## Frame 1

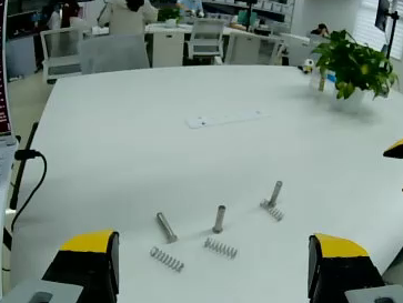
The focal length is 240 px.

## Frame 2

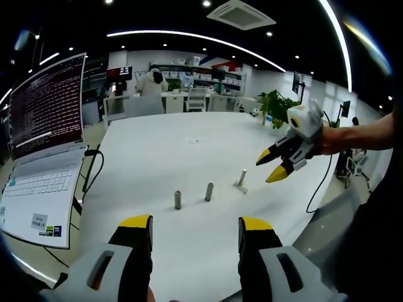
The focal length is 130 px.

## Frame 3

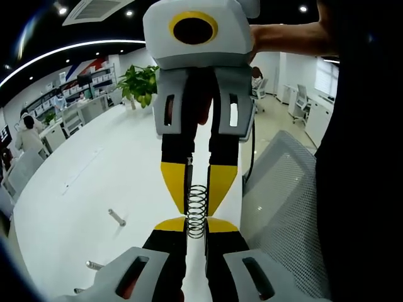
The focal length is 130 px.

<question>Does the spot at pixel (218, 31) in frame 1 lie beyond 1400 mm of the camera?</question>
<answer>Yes.</answer>
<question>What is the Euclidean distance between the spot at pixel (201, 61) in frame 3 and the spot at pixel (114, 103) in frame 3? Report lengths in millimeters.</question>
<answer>1520 mm.</answer>
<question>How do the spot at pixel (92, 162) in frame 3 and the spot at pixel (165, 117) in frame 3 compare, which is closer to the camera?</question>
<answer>The spot at pixel (165, 117) in frame 3.</answer>
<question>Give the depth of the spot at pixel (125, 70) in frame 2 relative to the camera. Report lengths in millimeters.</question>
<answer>2316 mm.</answer>
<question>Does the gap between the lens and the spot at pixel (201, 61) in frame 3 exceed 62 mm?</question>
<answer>Yes.</answer>
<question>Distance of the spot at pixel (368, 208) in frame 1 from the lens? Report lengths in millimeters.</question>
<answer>416 mm.</answer>
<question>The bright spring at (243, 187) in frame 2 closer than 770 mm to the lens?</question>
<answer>Yes.</answer>
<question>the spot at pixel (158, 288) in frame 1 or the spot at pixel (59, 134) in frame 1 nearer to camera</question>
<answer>The spot at pixel (158, 288) in frame 1.</answer>
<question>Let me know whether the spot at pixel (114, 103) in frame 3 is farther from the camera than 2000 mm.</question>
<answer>No.</answer>
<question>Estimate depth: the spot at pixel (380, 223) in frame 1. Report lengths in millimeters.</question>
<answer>376 mm.</answer>
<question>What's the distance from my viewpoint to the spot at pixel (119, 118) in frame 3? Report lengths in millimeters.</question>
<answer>780 mm.</answer>
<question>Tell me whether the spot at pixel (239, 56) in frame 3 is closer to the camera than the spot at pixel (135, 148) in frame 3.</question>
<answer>Yes.</answer>
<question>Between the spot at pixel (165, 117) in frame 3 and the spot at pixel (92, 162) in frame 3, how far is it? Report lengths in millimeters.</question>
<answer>513 mm.</answer>
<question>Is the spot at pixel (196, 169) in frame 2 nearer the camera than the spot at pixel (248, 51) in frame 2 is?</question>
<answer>Yes.</answer>
